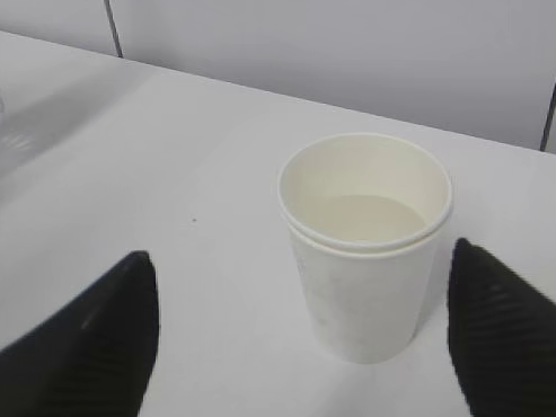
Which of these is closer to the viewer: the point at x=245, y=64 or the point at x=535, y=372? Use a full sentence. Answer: Of the two, the point at x=245, y=64 and the point at x=535, y=372, the one nearest the camera is the point at x=535, y=372.
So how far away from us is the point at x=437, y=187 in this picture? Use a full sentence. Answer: Seen from the camera, the point at x=437, y=187 lies at a depth of 9.1 in.
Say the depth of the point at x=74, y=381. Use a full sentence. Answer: The distance between the lens and the point at x=74, y=381 is 3.2 in.
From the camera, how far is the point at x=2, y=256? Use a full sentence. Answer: The range from the camera to the point at x=2, y=256 is 13.6 in.
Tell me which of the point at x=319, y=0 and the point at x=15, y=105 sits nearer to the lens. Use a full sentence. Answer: Checking the point at x=319, y=0 against the point at x=15, y=105, the one with less depth is the point at x=319, y=0.
